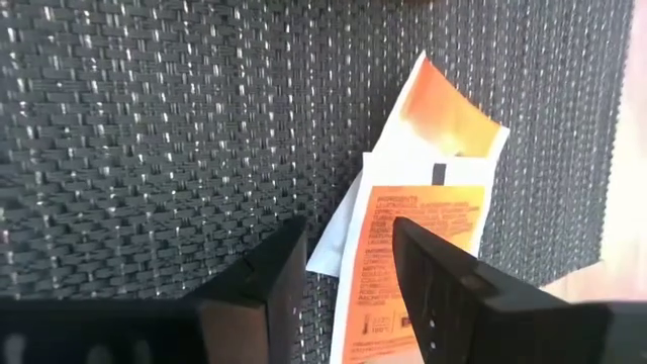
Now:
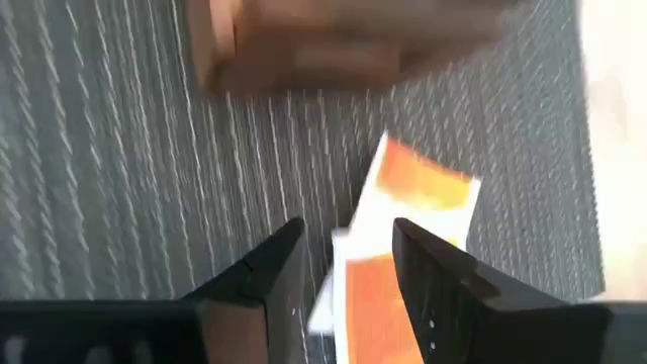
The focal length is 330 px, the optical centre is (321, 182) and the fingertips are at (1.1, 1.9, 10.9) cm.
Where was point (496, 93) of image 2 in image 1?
[541, 30]
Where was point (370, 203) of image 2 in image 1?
[394, 132]
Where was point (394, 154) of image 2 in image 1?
[428, 80]
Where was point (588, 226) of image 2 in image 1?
[598, 196]
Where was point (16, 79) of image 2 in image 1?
out of view
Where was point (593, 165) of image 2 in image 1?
[617, 132]
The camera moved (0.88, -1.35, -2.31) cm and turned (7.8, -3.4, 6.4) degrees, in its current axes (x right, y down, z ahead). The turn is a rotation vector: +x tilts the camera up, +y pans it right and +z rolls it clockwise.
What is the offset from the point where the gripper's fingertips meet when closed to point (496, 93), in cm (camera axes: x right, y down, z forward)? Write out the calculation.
Same point in image 1: (541, 30)
Lens distortion: small
Without the rotation = (541, 30) rotated by (-7.8, 3.4, -6.4) degrees = (541, 53)
Shift in x = 541 - 496 = 45 px
Pixels from centre = 541 - 321 = 220 px
Depth = (focal length * move right - pixels from centre * move ahead) / shift = (330 * 0.88 - 220 * (-2.31)) / 45 = (290.4 - (-508.2)) / 45 = 798.6 / 45 = 17.7 cm
Right of the camera = (x - centre x) * depth / focal length = (496 - 321) * 17.7 / 330 = 9.4 cm
Down from the camera = (y - centre y) * depth / focal length = (93 - 182) * 17.7 / 330 = -4.8 cm
From the fingertips = (right, down, depth) - fingertips = (9.4, -4.8, 17.7) - (1.1, 1.9, 10.9) = (8.3, -6.7, 6.8) cm
If I closed now, would that point be between the fingertips? no
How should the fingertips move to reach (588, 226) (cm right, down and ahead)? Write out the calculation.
Same point in image 1: (598, 196)
Lens distortion: small
Without the rotation = (598, 196) rotated by (-7.8, 3.4, -6.4) degrees = (638, 209)
Shift in x = 638 - 588 = 50 px
Pixels from centre = 638 - 321 = 317 px
Depth = (focal length * move right - pixels from centre * move ahead) / shift = (330 * 0.88 - 317 * (-2.31)) / 50 = (290.4 - (-732.27)) / 50 = 1022.67 / 50 = 20.5 cm
Right of the camera ≈ 16.9 cm
Down from the camera ≈ 2.8 cm
From the fingertips = (right, down, depth) - fingertips = (16.9, 2.8, 20.5) - (1.1, 1.9, 10.9) = (15.8, 0.9, 9.6) cm
If I closed now, would that point be between the fingertips? no
